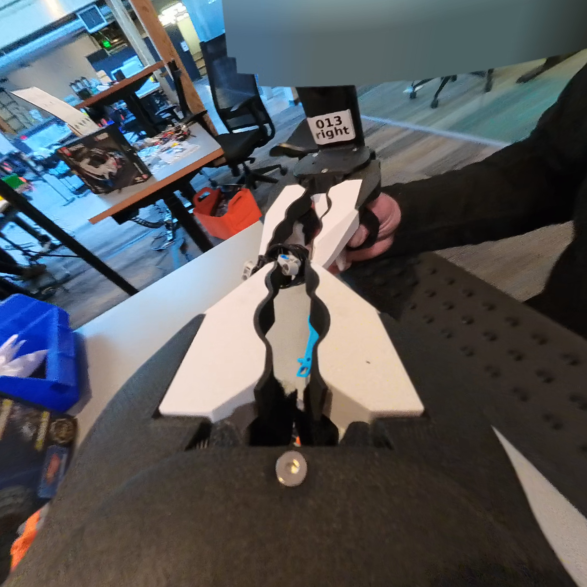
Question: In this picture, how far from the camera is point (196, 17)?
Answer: I'd estimate 4.67 m.

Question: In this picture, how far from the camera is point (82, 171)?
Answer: I'd estimate 1.38 m.

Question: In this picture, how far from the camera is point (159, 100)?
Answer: I'd estimate 4.60 m.

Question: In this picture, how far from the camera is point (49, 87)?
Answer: I'd estimate 4.60 m.

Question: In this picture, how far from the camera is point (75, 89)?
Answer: I'd estimate 4.14 m.

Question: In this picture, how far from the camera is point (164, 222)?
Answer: I'd estimate 2.39 m.

